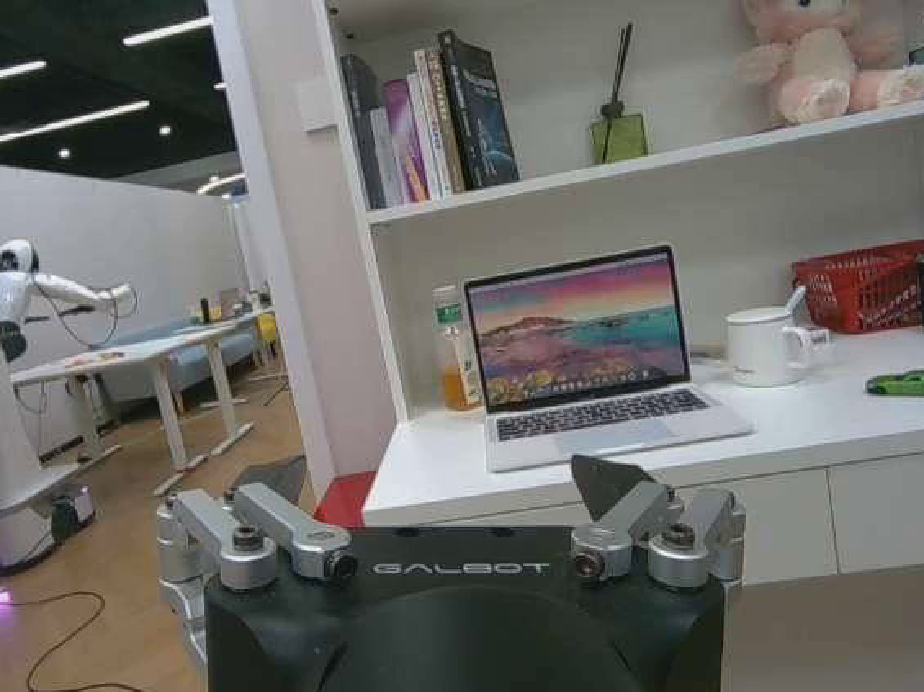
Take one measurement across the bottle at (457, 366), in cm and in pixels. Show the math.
Actual span ≈ 19.6 cm
Opposite edges: (448, 287), (462, 409)
Span in the image = sqrt((462 - 448)^2 + (409 - 287)^2) = 123 px
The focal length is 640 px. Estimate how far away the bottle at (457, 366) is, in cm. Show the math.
Distance from the camera = focal length * actual span / span in the image = 640 * 19.6 / 123 = 102.0 cm
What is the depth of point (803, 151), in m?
1.110
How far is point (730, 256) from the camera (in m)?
1.168
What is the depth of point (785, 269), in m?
1.162
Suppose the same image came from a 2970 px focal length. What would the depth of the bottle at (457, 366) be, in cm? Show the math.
Distance from the camera = focal length * actual span / span in the image = 2970 * 19.6 / 123 = 473.3 cm
